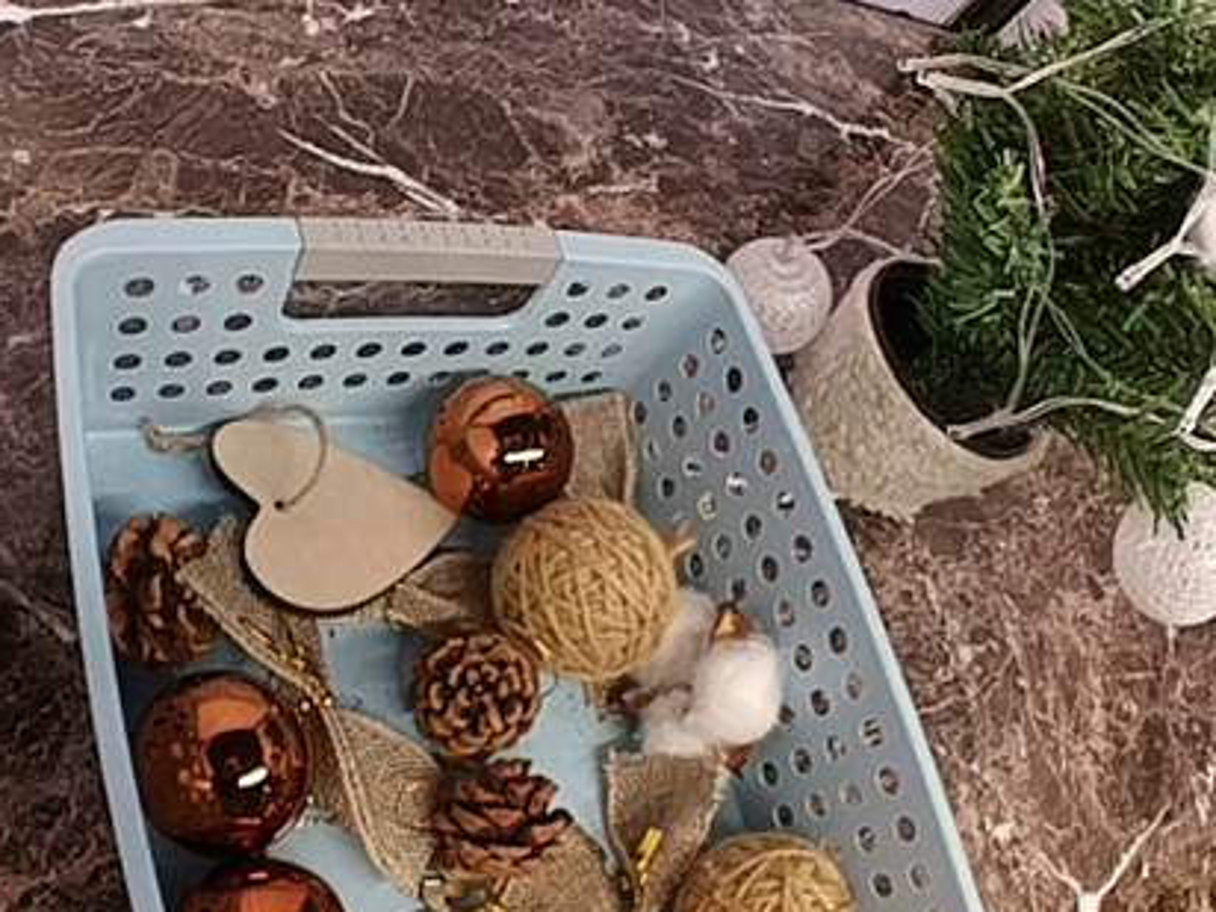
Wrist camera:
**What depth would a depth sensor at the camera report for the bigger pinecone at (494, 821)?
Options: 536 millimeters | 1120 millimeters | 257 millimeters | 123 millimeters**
257 millimeters

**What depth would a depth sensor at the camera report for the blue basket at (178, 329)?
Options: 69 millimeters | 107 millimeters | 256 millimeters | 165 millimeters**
256 millimeters

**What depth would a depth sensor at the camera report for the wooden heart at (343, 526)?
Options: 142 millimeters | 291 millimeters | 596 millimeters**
291 millimeters

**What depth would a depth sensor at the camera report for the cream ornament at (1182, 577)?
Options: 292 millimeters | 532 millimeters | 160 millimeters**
292 millimeters

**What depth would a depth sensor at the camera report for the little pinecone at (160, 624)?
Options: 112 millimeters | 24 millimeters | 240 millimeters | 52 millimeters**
240 millimeters

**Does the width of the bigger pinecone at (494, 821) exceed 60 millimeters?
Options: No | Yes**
No

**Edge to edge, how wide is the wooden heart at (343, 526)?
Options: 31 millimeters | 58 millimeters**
58 millimeters

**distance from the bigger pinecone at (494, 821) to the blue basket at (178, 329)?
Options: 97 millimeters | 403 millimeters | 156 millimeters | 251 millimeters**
156 millimeters

